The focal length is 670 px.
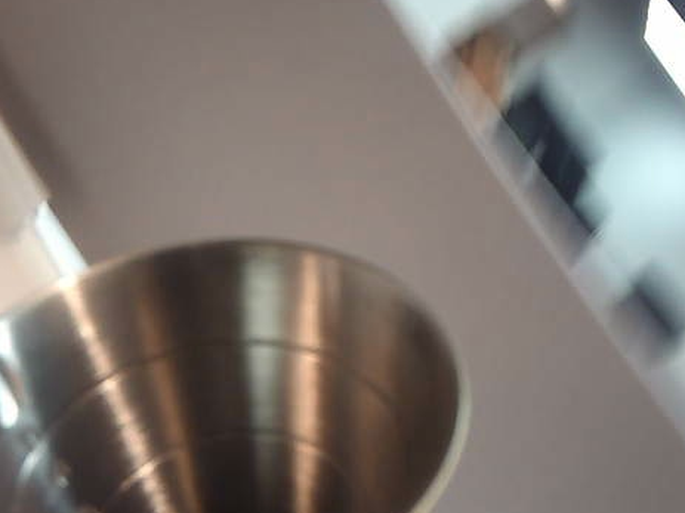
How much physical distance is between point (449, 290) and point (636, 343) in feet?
0.39

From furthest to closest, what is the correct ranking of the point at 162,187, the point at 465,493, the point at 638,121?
the point at 638,121 → the point at 162,187 → the point at 465,493

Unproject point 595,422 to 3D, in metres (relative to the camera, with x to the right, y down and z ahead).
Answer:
(0.153, 0.100, 0.407)

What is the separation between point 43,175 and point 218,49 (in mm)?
173

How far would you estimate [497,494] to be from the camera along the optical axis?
1.402 feet

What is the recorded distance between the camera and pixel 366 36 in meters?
0.44

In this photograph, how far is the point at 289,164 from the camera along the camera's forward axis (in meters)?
0.46

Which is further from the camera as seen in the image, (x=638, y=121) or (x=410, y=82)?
(x=638, y=121)

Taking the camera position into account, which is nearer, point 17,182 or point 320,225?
point 320,225

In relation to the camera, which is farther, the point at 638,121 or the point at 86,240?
the point at 638,121

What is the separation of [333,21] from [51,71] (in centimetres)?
22.3

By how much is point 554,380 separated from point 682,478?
9.0 cm

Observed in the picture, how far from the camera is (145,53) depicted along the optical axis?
486 millimetres

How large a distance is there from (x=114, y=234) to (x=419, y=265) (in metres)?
0.23

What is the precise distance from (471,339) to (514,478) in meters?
0.09

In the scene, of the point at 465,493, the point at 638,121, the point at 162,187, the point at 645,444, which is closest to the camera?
the point at 645,444

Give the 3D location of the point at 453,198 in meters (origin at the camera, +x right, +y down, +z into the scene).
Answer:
(0.070, -0.036, 0.428)

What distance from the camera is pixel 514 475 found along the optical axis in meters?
0.42

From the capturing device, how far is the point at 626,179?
3.11m

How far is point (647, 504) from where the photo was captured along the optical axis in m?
0.40

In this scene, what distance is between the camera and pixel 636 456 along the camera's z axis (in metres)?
0.40

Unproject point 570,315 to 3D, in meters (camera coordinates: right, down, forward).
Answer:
(0.138, 0.036, 0.411)

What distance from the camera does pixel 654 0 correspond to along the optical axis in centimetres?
306.7
